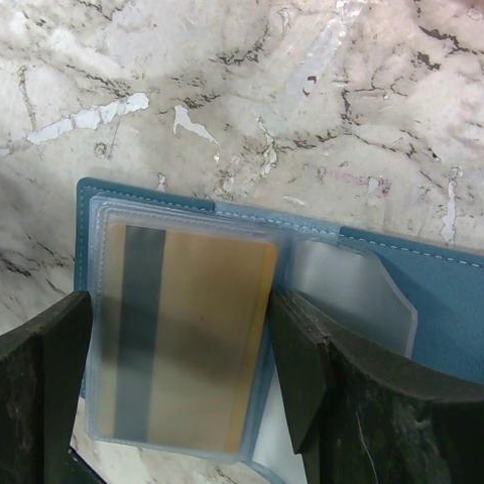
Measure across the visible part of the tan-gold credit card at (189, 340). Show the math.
True span: about 5.5 cm
Endpoints: (99, 329), (258, 349)
Span in the image = sqrt((258 - 99)^2 + (349 - 329)^2) = 160 px
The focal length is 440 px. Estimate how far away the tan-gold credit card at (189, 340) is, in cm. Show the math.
Distance from the camera = focal length * true span / span in the image = 440 * 5.5 / 160 = 15.1 cm
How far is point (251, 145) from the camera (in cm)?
14.4
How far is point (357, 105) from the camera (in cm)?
12.7
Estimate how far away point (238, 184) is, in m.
0.15
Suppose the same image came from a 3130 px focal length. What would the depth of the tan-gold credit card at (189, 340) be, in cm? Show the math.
Distance from the camera = focal length * true span / span in the image = 3130 * 5.5 / 160 = 107.6 cm
